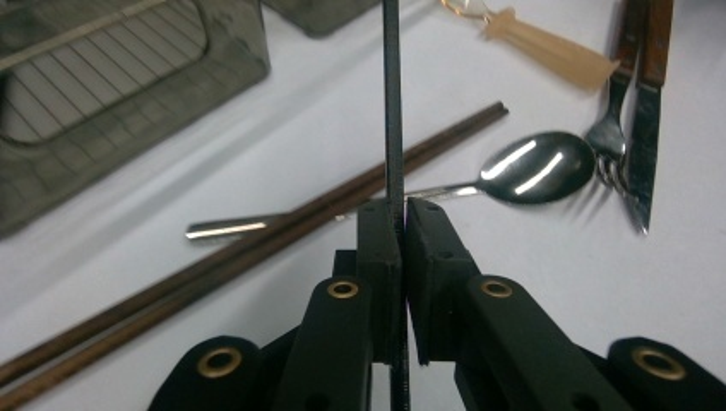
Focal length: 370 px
[INFO] the point at (165,122) vs the point at (382,374) nearer: The point at (382,374).
[INFO] the point at (165,122) ↔ the point at (382,374) distance: 0.148m.
[INFO] viewer distance to the point at (226,117): 0.194m.
[INFO] lens-to-point at (526,201) distance: 0.174m.
